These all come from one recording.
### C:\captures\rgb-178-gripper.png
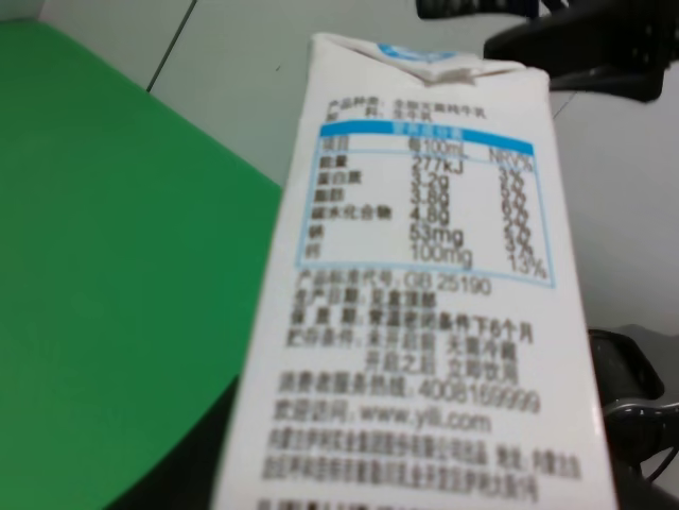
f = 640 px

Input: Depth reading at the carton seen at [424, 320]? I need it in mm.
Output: It's roughly 68 mm from the lens.
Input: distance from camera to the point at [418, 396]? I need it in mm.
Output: The camera is 63 mm from the point at [418, 396].
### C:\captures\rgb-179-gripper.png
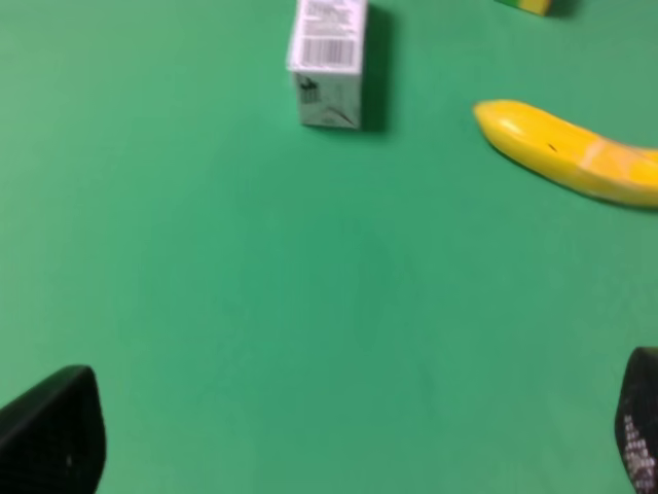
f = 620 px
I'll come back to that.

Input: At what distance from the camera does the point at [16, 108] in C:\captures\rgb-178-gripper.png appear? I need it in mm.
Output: 574 mm from the camera.
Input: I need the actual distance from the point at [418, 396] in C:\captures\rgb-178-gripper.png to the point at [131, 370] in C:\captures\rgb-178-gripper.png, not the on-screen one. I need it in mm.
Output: Looks like 415 mm.
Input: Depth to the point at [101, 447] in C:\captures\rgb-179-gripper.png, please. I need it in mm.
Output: The point at [101, 447] in C:\captures\rgb-179-gripper.png sits about 125 mm away.
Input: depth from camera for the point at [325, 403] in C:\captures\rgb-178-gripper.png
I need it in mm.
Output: Looks like 63 mm.
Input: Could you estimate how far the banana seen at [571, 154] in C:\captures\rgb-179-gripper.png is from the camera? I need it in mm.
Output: I'd estimate 386 mm.
